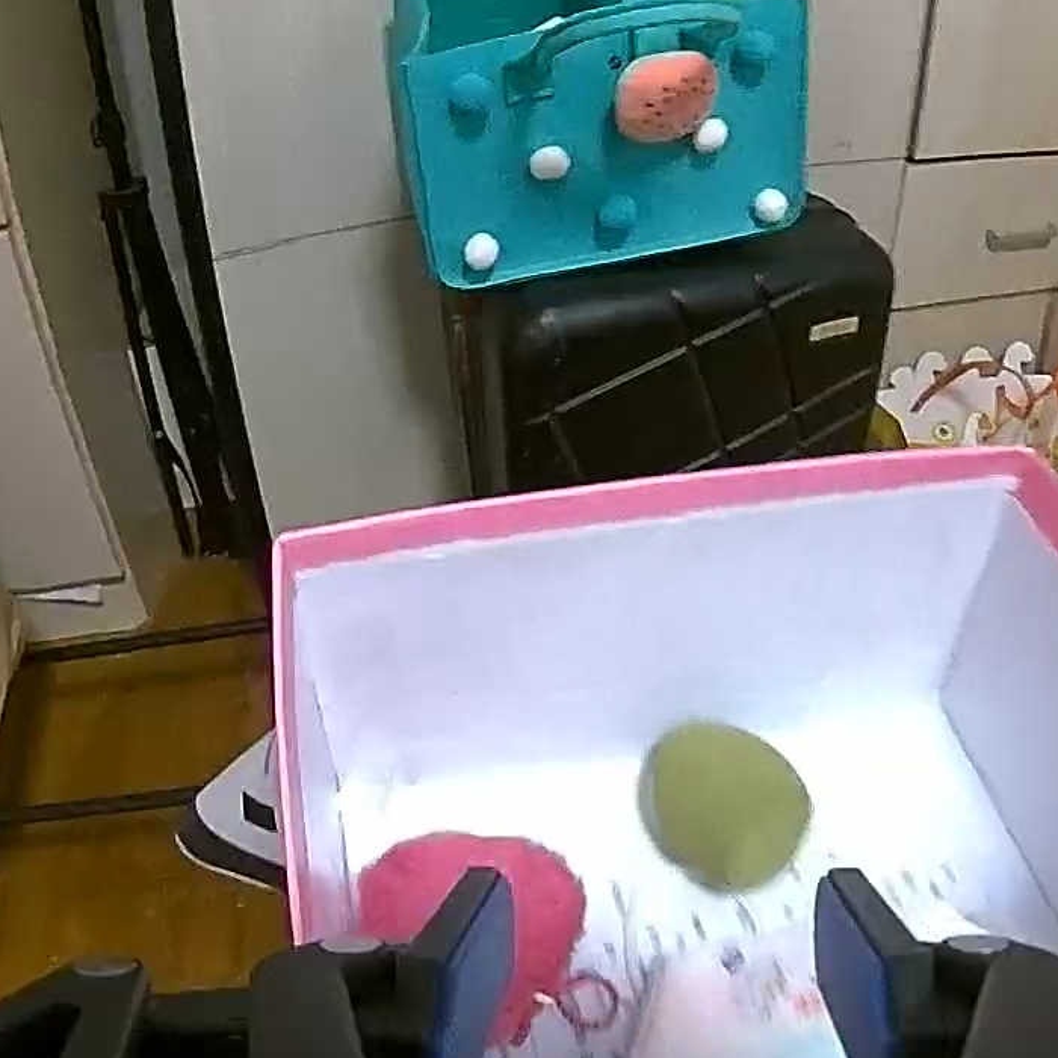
> How far should the green soft ball at column 718, row 792 move left/right, up/down and forward/back, in the camera's frame, to reach where the pink-rimmed white cardboard box at column 996, row 724 is?
right 87 millimetres / up 16 millimetres / forward 25 millimetres
> Is the green soft ball narrow enough for a 90 millimetres grip? Write 1 for yes and 0 for no.
1
